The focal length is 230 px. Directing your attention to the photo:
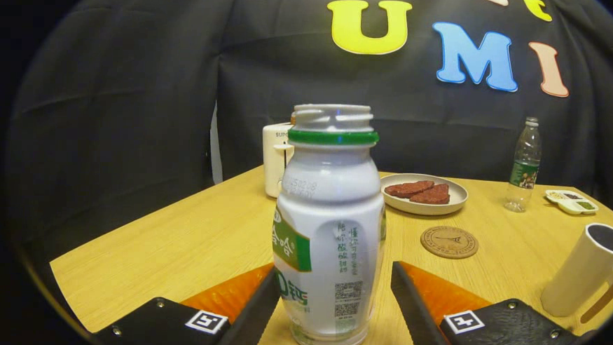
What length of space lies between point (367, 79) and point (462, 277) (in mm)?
688

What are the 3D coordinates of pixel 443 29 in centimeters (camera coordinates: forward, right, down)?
(54.7, 45.2, -59.2)

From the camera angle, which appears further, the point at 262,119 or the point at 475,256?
the point at 262,119

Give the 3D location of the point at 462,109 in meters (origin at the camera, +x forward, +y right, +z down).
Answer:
(0.602, 0.500, -0.247)

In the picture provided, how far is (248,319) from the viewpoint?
83 millimetres

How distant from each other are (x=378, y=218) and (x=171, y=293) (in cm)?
25.2

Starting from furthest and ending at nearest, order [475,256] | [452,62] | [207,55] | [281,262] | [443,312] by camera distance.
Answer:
1. [207,55]
2. [452,62]
3. [475,256]
4. [281,262]
5. [443,312]

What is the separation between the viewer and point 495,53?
50.2 cm

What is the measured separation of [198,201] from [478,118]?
86.7 centimetres

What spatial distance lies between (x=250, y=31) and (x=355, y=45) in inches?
16.89

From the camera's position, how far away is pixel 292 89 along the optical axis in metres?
0.752

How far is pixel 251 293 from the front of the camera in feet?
0.344

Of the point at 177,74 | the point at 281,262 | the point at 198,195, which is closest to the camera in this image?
the point at 281,262

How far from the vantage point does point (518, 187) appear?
11.98 inches

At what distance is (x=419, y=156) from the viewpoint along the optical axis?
68.0 cm

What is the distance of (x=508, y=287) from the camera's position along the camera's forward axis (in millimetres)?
148

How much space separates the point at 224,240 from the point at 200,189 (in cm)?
58.5

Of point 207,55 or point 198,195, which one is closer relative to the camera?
point 198,195

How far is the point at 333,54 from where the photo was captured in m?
0.683

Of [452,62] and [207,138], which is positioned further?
[207,138]

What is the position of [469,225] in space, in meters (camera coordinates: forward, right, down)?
(0.306, 0.272, 0.104)

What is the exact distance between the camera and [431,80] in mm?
613

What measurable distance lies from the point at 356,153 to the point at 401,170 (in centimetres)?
67.5
